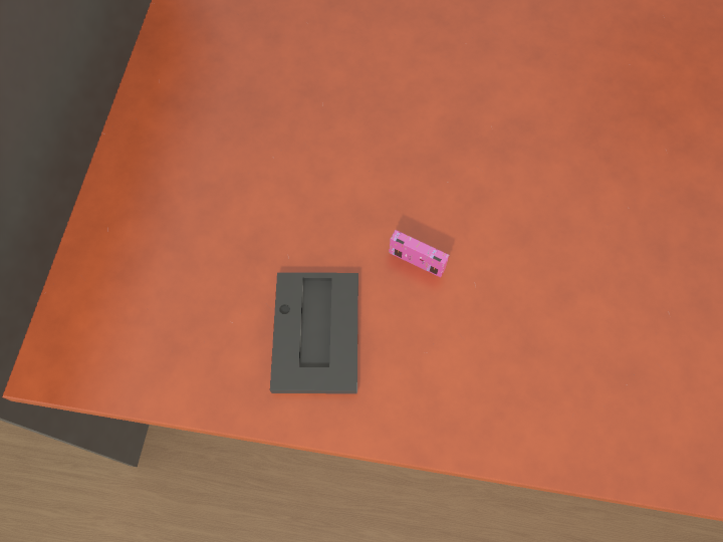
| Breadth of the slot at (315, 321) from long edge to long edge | 1.6 in |
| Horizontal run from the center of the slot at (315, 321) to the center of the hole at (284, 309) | 1.9 in |
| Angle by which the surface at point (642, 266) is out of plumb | 90 degrees |
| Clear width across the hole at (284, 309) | 0.6 in |
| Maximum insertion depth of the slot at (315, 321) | 0.4 in |
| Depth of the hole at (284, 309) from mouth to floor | 0.3 in |
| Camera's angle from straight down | 23 degrees |
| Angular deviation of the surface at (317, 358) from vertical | 90 degrees |
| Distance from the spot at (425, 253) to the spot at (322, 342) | 7.5 in |
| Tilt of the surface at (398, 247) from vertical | 1 degree |
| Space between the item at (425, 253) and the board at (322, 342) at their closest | 2.4 in |
